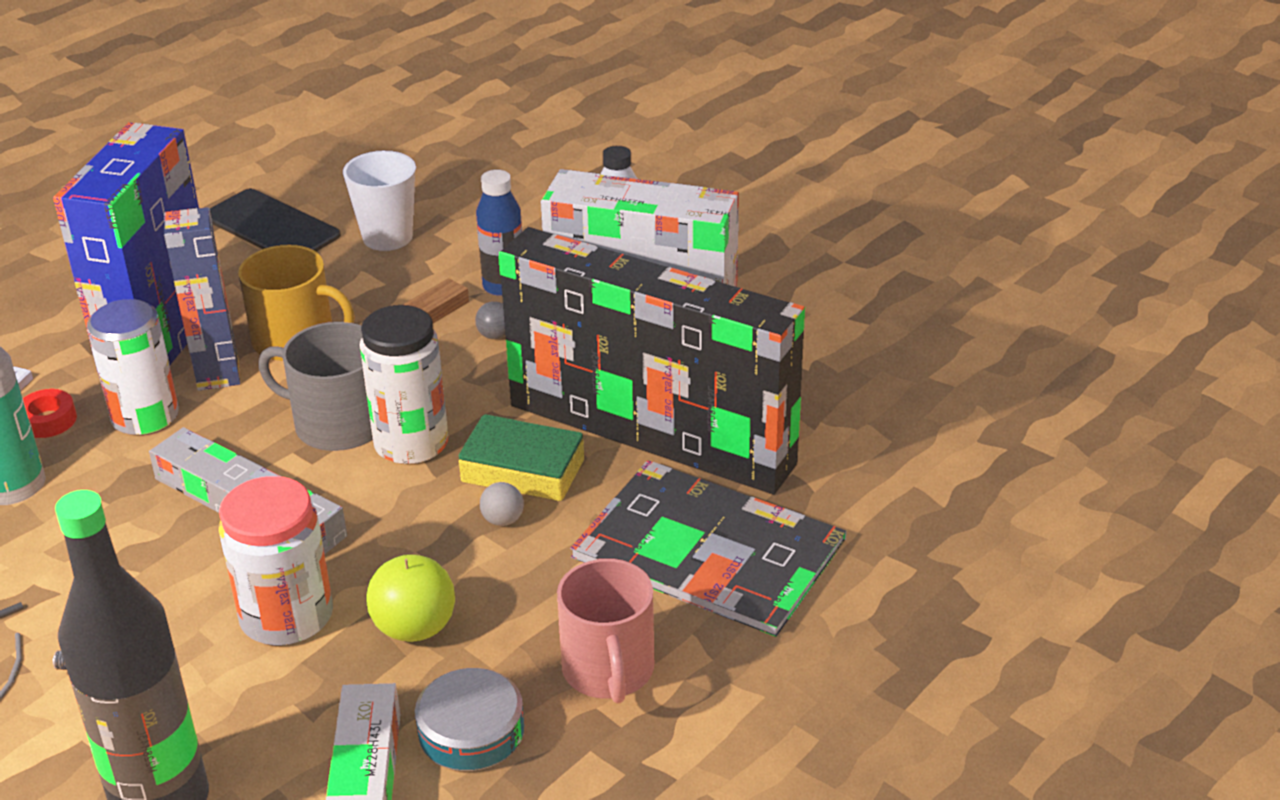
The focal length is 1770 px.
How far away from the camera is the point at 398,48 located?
2.388 metres

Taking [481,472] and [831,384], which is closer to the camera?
[481,472]

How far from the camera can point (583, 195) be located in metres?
1.670

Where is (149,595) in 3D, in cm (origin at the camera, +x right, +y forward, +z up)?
(-35.0, 126.6, -13.9)

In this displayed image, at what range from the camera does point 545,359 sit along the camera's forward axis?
170.1cm

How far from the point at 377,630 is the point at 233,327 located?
49.7 cm

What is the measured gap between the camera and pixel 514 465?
64.57 inches

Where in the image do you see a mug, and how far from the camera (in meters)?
[606,646], 1.417 meters

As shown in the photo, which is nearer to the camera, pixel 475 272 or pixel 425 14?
pixel 475 272

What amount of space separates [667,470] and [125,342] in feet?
1.715

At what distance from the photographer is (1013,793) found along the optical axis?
1.370 metres

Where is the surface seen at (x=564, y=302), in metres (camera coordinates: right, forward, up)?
(-0.070, 1.646, 0.090)

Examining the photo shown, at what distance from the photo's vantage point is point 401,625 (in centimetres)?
147.2

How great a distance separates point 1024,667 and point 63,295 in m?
1.105

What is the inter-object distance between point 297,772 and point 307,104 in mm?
1109

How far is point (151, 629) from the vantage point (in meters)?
1.254

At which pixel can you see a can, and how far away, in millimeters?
(133,366), 1684 millimeters

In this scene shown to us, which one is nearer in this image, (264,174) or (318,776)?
(318,776)

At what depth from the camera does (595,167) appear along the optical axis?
2.130m
